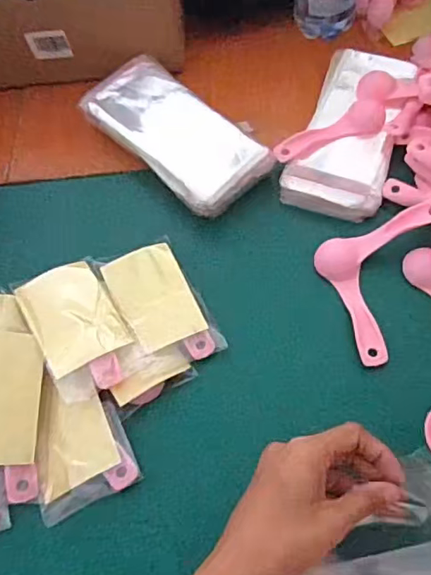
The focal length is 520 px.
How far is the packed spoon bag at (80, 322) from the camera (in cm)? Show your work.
Edge pixels: (38, 275), (100, 386)
True size ~ 9.7 cm
Size in the image = sqrt((100 - 38)**2 + (386 - 275)**2) = 127 px
Depth = focal length * true size / size in the image = 520 * 9.7 / 127 = 39.7 cm
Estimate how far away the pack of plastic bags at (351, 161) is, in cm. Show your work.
Edge pixels: (368, 53), (323, 215)
True size ~ 16.2 cm
Size in the image = sqrt((368 - 323)**2 + (215 - 53)**2) = 168 px
Depth = focal length * true size / size in the image = 520 * 16.2 / 168 = 50.1 cm
